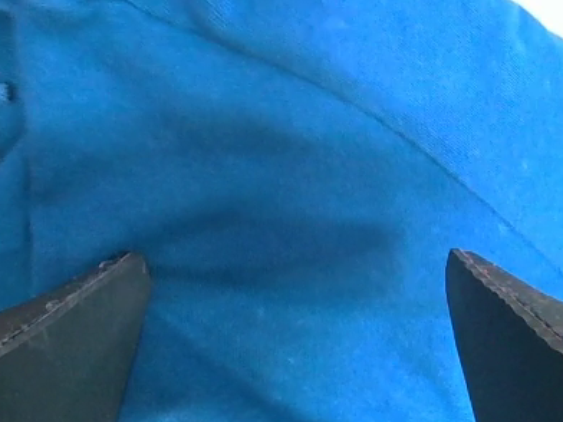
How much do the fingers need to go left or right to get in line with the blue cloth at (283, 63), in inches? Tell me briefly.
From here, 0.1 inches left.

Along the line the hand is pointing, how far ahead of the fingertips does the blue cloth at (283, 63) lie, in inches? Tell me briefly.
Something like 1.6 inches.

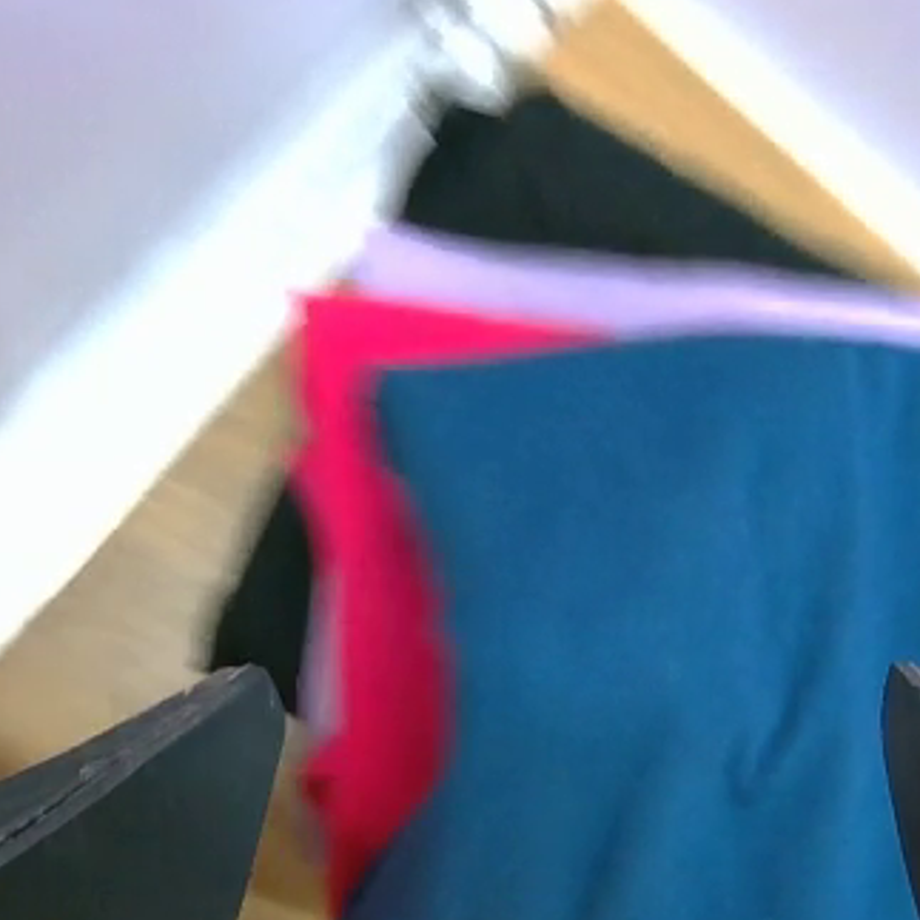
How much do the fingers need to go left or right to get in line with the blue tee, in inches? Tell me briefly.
From here, 1.5 inches right.

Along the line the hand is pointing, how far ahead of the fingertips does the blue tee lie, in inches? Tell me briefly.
Something like 4.0 inches.

